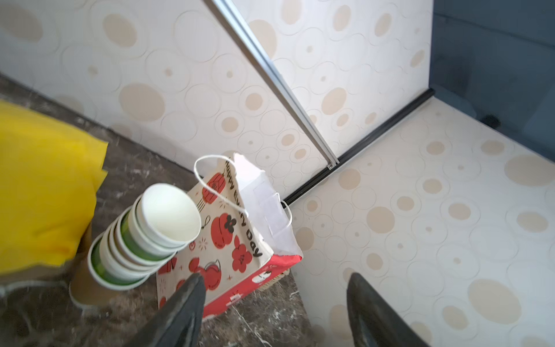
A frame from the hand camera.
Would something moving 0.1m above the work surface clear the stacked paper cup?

No.

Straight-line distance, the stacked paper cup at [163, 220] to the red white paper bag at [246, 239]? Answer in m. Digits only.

0.123

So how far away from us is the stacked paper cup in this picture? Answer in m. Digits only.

0.245

